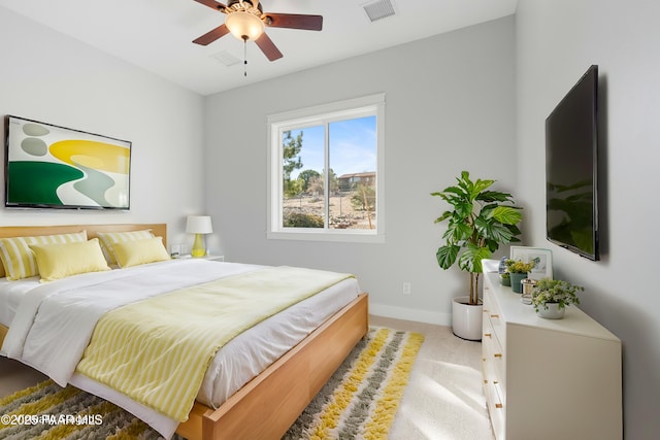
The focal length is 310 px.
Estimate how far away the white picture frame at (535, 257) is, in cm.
166.2
